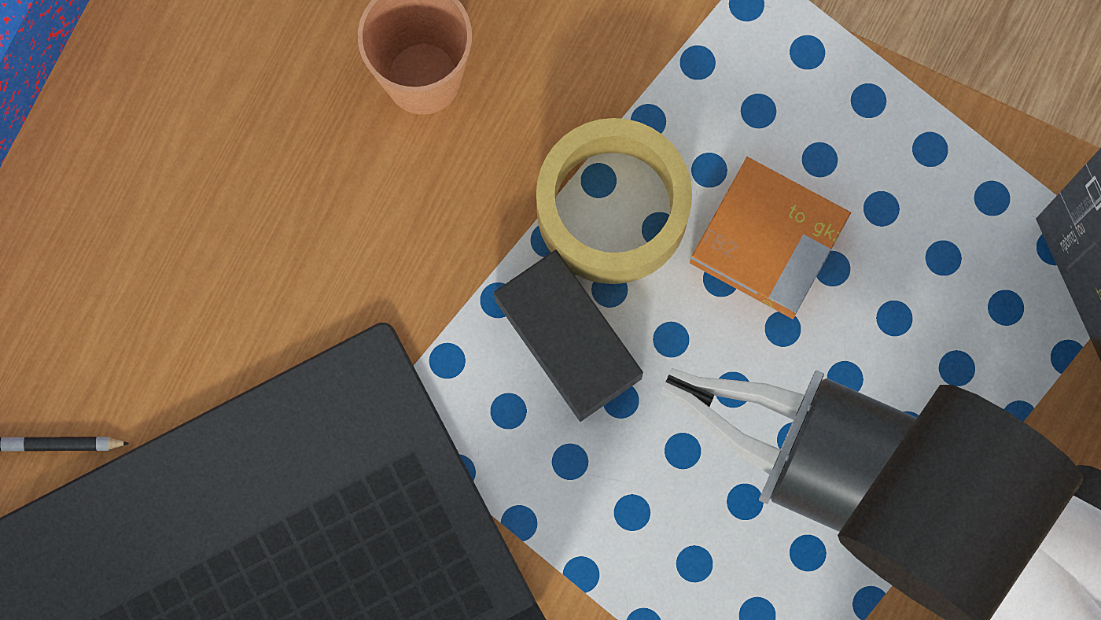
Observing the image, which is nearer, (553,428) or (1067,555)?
(1067,555)

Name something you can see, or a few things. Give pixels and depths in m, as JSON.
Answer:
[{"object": "box", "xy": [769, 238], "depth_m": 1.682}, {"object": "block", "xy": [568, 335], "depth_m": 1.661}]

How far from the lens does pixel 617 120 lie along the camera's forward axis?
1672mm

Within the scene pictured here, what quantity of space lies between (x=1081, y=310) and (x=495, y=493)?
398 millimetres

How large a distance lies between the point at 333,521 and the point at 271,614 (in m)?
0.071

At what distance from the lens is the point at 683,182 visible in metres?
1.666

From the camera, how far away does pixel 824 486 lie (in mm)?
1526

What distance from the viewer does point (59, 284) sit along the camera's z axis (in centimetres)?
170.5

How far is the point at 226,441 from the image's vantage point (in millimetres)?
1675

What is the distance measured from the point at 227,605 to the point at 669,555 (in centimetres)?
28.4

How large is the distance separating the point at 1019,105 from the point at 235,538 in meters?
1.009

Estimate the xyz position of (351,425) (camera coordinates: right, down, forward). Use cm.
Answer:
(-12.8, 7.4, 167.7)

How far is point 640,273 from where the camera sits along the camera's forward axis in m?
1.682

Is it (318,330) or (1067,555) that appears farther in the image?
(318,330)

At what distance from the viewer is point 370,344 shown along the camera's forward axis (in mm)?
1686

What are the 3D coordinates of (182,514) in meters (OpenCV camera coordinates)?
(-0.235, 0.131, 1.668)

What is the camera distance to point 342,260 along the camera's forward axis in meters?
1.707

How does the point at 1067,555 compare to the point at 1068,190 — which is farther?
the point at 1068,190
